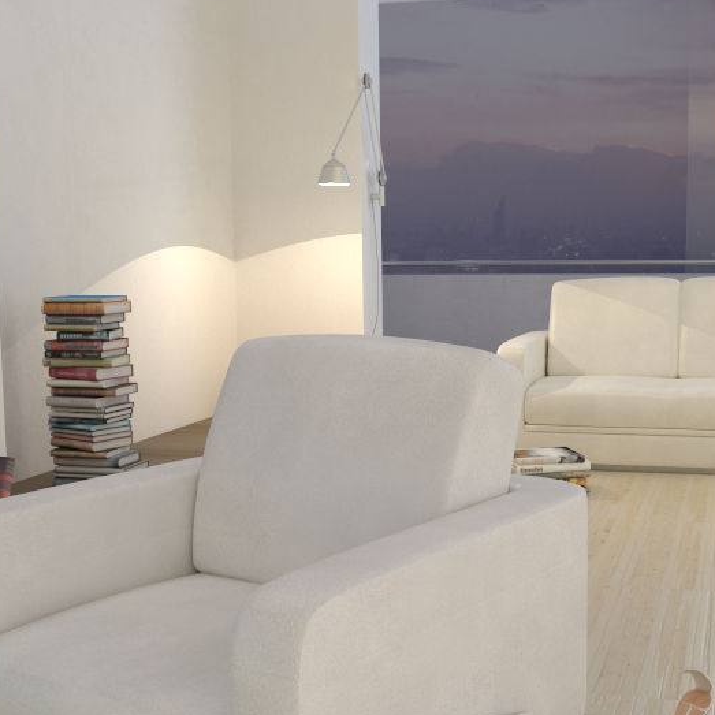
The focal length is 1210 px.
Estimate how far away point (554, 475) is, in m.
5.073
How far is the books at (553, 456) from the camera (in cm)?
507.6
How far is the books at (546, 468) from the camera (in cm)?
508.2
